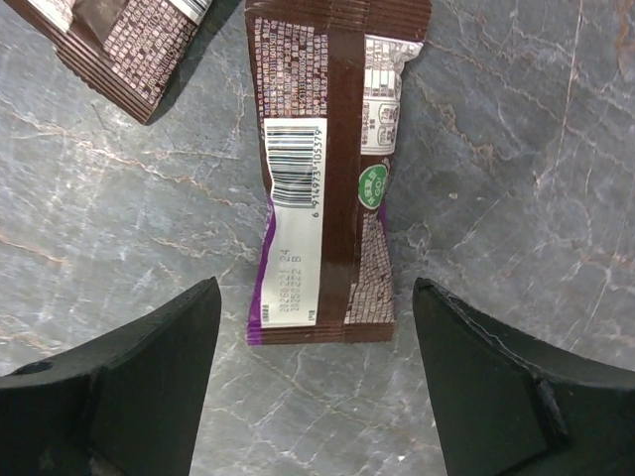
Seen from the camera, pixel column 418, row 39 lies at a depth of 5.9 in.
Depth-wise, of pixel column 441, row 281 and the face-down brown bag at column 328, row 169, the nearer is the face-down brown bag at column 328, row 169.
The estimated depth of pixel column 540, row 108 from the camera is 6.9 in.
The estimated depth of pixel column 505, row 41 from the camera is 6.6 in.
